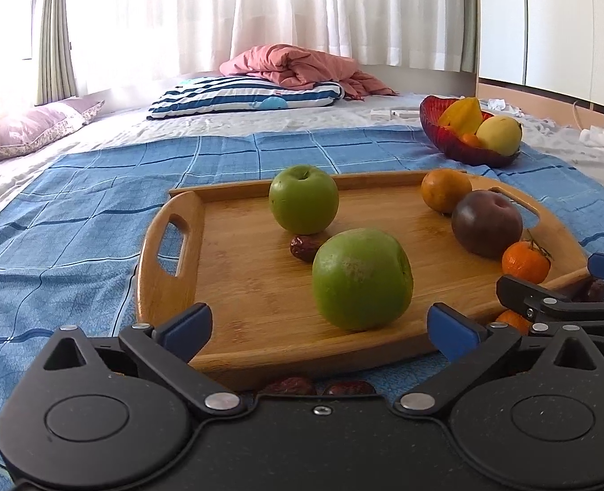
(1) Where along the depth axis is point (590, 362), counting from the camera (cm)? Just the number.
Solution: 6.0
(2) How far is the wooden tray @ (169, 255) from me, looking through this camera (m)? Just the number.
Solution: 0.280
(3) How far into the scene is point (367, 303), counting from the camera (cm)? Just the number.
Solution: 16.6
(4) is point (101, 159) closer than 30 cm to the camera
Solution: No.
